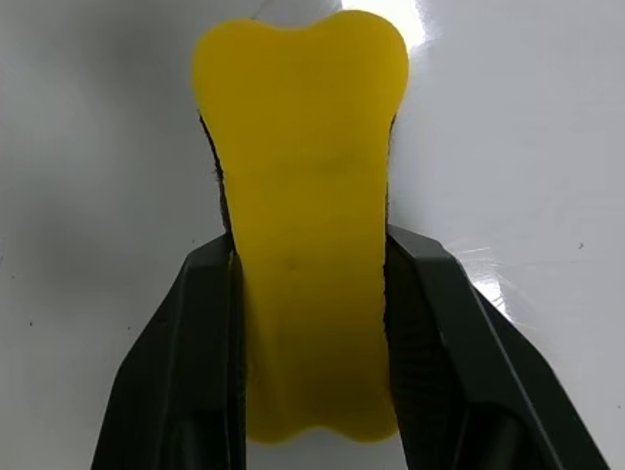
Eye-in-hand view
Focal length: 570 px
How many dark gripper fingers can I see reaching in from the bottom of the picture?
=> Two fingers
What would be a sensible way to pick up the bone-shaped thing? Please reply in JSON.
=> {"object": "bone-shaped thing", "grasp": "pinch it by its long sides at the narrower middle", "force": "gentle but firm", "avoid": "gripping the rounded lobes at the ends"}
Is the yellow eraser at 301,186 less than 4 centimetres out from the lens?
=> nope
Find the depth of the spot at 7,436. (Unit: centimetres) Reply in plain English.
=> The camera is 11.2 centimetres from the spot at 7,436.
Can you estimate how far the spot at 16,138 is from the yellow eraser at 301,186? (Unit: centimetres) Reply in plain English.
=> 6.3 centimetres
In terms of depth, which comes first from the camera: the spot at 266,111 or the spot at 16,138? Reply in plain English.
=> The spot at 266,111 is the nearer one.
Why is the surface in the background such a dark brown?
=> It isn't dark brown; the surface is a pale grey-white with shiny reflections.
